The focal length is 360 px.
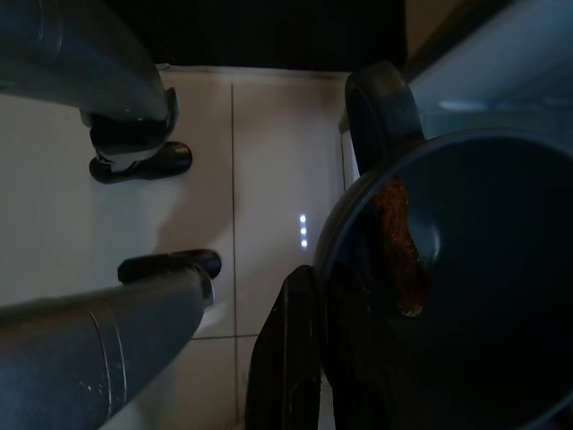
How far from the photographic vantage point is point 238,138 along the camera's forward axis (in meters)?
0.710

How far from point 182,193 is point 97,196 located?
0.153 meters

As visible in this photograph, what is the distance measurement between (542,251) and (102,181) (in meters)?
0.662

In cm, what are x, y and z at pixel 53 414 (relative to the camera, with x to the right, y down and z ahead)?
(-11.3, 9.8, 17.5)

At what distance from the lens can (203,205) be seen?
0.705 m

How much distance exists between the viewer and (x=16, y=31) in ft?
0.662

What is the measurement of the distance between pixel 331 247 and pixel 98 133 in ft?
1.285

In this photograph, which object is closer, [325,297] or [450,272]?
[325,297]

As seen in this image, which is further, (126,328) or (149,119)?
(149,119)

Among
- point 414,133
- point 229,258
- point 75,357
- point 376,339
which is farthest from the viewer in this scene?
point 229,258

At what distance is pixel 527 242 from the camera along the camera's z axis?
130 millimetres

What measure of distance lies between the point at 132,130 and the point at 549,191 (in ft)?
1.341

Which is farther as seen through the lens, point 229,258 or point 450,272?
point 229,258

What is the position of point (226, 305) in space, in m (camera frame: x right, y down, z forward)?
(-0.117, 0.183, 0.701)

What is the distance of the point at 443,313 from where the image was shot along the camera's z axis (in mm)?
145

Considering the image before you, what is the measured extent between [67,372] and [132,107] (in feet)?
0.843

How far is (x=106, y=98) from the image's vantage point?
0.314 metres

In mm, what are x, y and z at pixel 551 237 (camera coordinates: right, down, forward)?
(90, 9, 123)

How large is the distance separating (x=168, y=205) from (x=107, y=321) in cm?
48.8

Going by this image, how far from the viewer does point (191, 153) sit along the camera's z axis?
0.667 meters

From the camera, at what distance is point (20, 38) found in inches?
8.12

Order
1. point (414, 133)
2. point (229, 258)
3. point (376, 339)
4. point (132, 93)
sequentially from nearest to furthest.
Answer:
point (376, 339)
point (414, 133)
point (132, 93)
point (229, 258)

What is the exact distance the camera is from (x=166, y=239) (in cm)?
68.7
